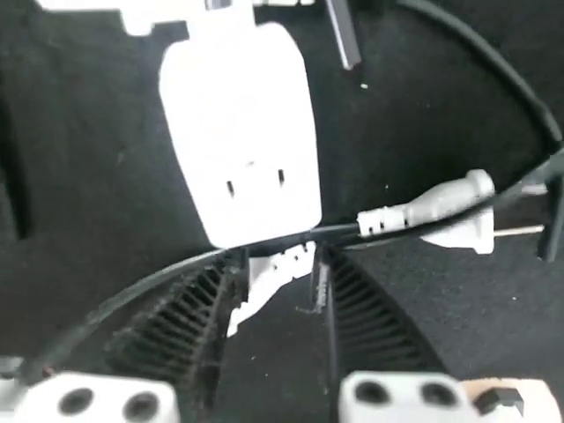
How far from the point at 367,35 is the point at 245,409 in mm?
169

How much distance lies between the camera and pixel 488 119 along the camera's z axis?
10.9cm

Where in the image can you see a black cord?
(132,292)

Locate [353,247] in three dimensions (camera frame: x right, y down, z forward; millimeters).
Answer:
(25, 14, 132)

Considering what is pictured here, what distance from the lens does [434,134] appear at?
0.11 metres

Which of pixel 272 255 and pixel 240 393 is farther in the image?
pixel 240 393

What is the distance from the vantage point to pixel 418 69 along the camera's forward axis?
10.0 cm

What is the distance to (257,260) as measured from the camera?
0.436 ft

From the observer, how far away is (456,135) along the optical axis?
0.11 m

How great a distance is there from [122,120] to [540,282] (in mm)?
151

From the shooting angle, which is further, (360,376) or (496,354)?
(496,354)

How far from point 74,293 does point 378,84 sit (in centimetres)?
12.0

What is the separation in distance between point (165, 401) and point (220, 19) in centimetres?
7.2

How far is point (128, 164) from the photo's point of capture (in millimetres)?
112

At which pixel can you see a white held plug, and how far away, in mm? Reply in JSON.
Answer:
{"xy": [279, 265], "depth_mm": 134}

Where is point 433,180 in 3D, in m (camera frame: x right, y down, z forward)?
(0.047, -0.008, 0.120)

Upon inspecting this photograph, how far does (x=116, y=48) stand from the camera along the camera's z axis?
95 mm

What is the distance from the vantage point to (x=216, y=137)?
8.9cm

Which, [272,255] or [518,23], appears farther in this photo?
[272,255]
